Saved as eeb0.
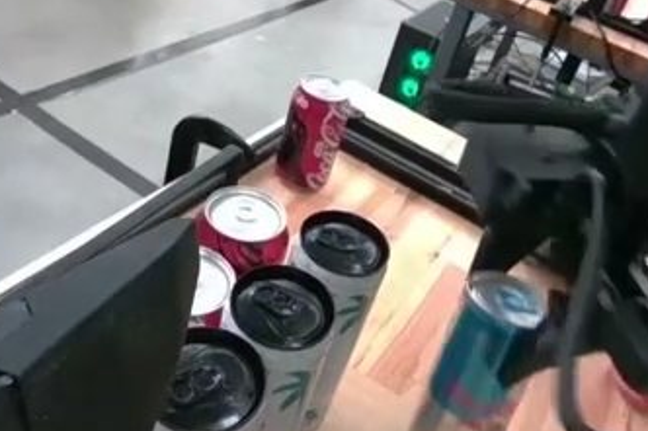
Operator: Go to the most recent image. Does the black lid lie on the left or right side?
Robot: left
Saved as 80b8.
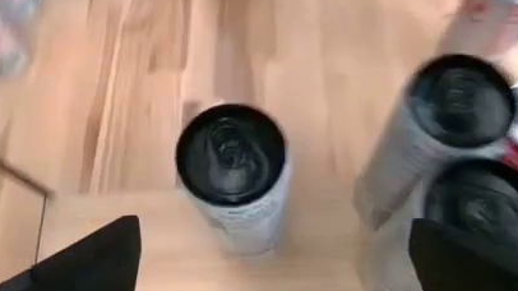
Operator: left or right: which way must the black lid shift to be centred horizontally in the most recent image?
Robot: left
